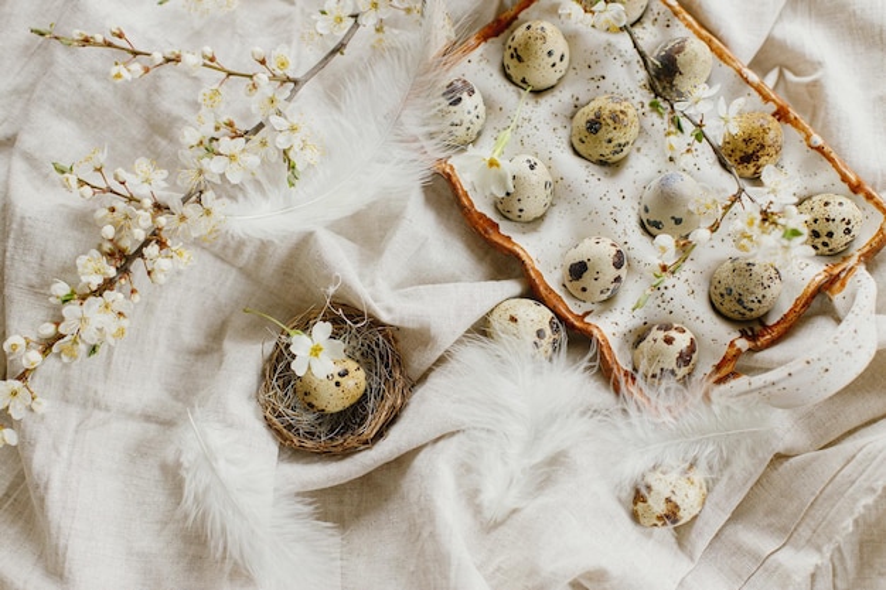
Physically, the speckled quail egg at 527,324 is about 1.3 in in length.
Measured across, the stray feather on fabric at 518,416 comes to 2.2 in.
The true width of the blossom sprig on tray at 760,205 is 2.1 in.
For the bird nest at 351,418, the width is 2.6 in.
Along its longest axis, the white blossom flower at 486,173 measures 1.0 in.
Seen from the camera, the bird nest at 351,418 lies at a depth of 20.9 in.
